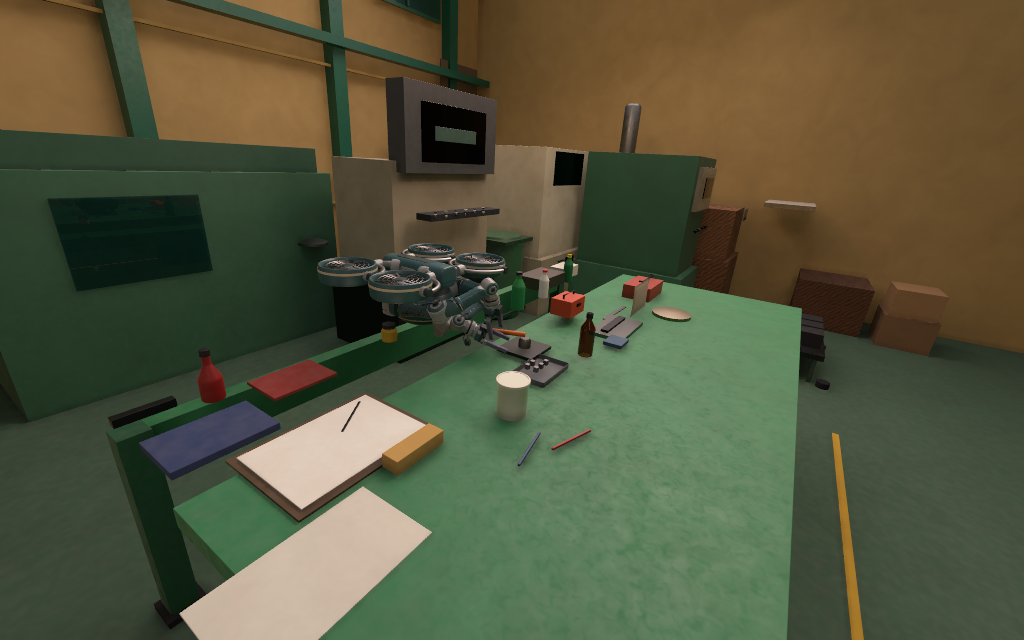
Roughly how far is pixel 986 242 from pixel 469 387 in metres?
6.15

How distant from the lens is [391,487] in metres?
1.09

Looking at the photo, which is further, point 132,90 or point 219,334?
point 132,90

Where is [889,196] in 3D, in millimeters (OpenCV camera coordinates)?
(4359, -1426, 4896)

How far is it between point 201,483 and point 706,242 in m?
5.31

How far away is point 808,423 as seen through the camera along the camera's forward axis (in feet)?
10.04

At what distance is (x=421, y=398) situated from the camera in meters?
1.49

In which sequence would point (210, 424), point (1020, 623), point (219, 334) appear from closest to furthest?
point (210, 424) < point (1020, 623) < point (219, 334)

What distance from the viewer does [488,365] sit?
1761 millimetres

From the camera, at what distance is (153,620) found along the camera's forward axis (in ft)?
5.10

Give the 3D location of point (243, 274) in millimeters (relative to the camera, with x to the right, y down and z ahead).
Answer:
(-2148, -364, 3392)

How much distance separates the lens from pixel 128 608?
158.9 centimetres

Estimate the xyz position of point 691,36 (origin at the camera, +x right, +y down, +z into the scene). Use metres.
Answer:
(2.345, -3.704, 5.539)

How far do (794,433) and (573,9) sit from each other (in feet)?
22.71

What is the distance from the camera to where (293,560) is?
876 mm

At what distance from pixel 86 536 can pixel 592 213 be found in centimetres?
475.3

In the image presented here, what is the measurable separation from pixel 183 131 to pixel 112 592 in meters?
4.23

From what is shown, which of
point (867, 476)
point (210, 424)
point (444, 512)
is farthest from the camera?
point (867, 476)

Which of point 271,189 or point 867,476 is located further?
point 271,189

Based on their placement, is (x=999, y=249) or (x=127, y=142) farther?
(x=999, y=249)

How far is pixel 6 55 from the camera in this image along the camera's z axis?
3.20m

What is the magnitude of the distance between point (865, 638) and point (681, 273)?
372.2cm

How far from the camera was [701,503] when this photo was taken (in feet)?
3.60
